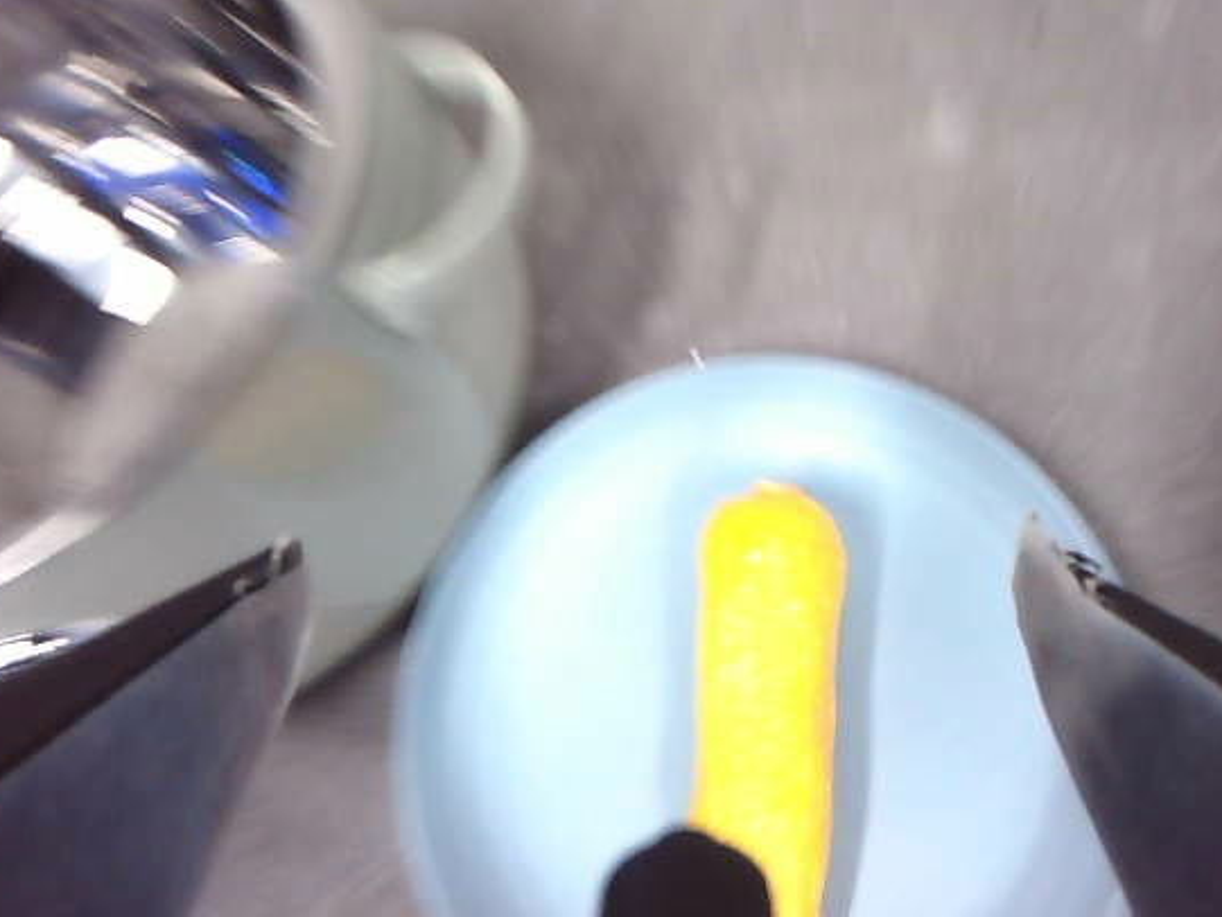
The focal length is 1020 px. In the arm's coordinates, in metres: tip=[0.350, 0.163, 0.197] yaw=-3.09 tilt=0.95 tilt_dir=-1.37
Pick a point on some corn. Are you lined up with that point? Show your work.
Corn: pixel (771, 671)
Going straight down, the gripper lands at: (778, 777)
Error right in the picture ~ -0.001 m
Error up in the picture ~ 0.024 m
Picture right, in the arm's axes = (cos(yaw), sin(yaw)) = (cos(-3.09), sin(-3.09)) = (-0.999, -0.052)
Picture up, in the arm's axes = (-sin(yaw), cos(yaw)) = (0.052, -0.999)
Move = error right * picture right + error up * picture up = -0.001 * (-0.999, -0.052) + 0.024 * (0.052, -0.999) = (0.002, -0.024) m
New position = tip + move = (0.350, 0.163) + (0.002, -0.024) = (0.352, 0.139) m
Length of the move = sqrt(0.002**2 + (-0.024)**2) = 0.024 m
Lined up (within 0.02 m)? 0.024 >= 0.02, so no
